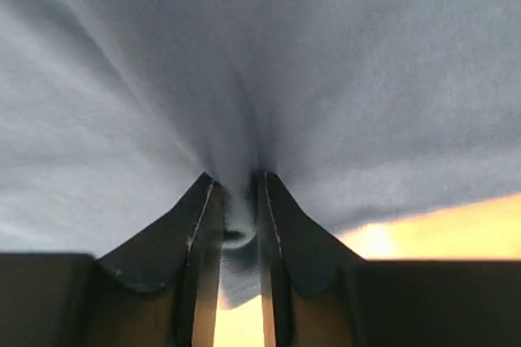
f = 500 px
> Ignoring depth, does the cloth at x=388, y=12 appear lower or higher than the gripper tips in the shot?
Higher.
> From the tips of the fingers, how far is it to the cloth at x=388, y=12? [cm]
6.6 centimeters.
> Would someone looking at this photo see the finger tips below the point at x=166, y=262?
No.
